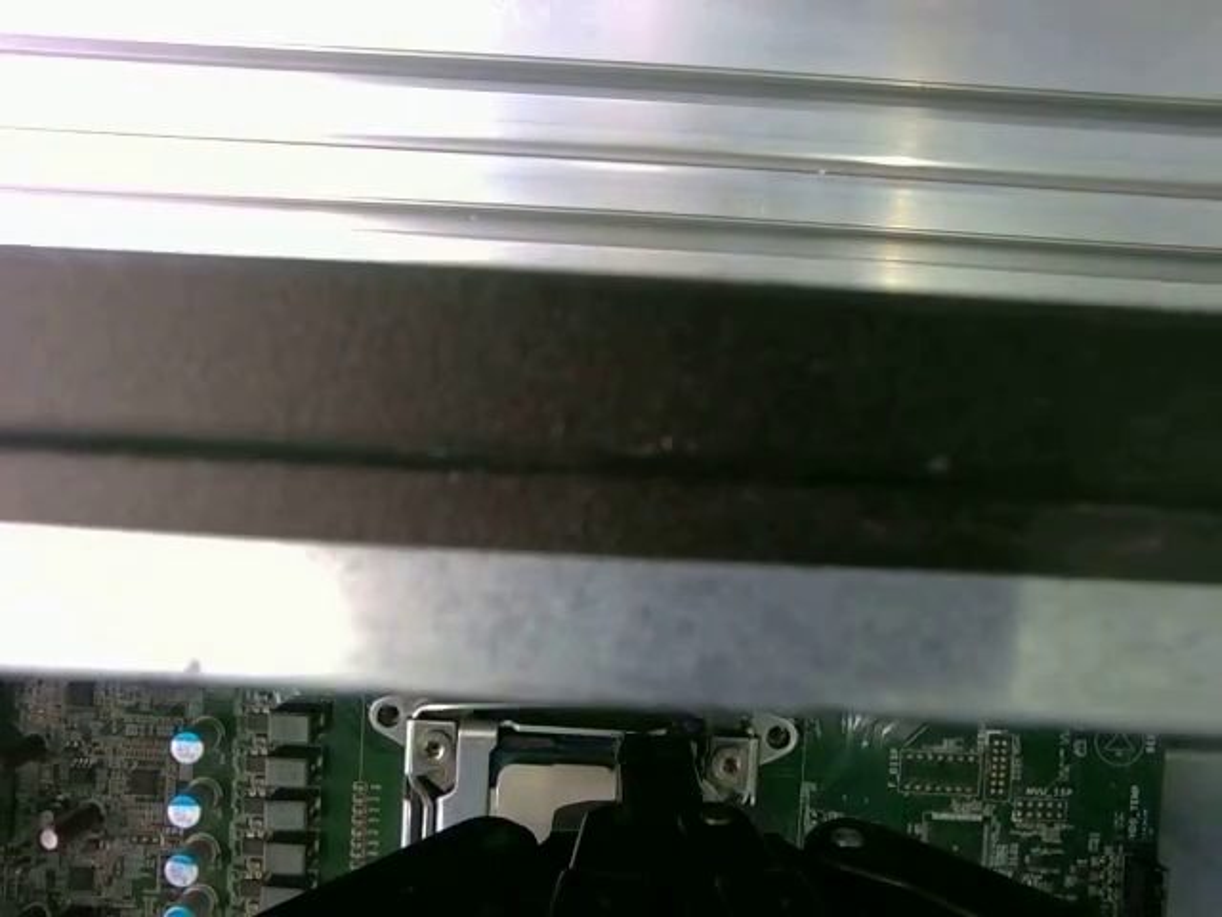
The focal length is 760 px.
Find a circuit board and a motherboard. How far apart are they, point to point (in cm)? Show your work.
Circuit board: at (1051, 807), depth ≈ 18.5 cm
Motherboard: at (155, 801), depth ≈ 18.3 cm
Difference across the image ≈ 22.1 cm
Depth difference = 18.5 − 18.3 = 0.2 cm
Straight-line distance = √(difference across the image² + depth difference²) = √(22.1² + 0.2²) = 22.1 cm
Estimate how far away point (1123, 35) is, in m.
0.199
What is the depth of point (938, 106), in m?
0.200
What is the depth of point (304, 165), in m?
0.199
